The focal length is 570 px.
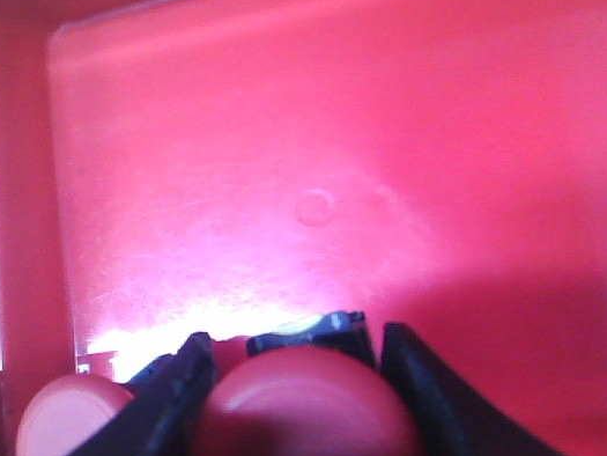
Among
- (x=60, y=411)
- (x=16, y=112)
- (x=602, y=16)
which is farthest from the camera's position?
(x=16, y=112)

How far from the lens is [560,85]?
21.8 centimetres

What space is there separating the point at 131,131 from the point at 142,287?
68mm

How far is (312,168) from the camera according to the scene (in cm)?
23.1

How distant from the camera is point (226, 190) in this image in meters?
0.237

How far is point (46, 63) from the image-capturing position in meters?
0.258

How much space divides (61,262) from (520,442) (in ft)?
0.710

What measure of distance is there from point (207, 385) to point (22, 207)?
0.175 meters

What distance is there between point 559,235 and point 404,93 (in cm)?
7.9

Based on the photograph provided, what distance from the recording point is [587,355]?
8.05 inches

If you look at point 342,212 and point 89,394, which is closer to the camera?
point 89,394

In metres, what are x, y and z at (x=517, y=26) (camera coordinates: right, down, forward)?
(0.083, -0.079, 0.223)

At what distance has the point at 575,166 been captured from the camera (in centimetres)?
21.4

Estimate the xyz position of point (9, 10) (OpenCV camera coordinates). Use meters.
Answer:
(-0.126, -0.093, 0.243)

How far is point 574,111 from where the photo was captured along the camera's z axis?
0.708ft

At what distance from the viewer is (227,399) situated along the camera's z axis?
0.088 m

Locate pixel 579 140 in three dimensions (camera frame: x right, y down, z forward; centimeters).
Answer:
(10.3, -3.2, 21.4)

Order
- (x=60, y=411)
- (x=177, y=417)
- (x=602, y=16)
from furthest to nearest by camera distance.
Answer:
(x=602, y=16)
(x=60, y=411)
(x=177, y=417)

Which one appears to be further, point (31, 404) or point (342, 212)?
point (342, 212)

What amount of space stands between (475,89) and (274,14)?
0.089 m

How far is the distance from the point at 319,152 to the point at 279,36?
0.054 meters

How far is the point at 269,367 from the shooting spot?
0.089 meters

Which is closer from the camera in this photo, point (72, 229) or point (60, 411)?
point (60, 411)
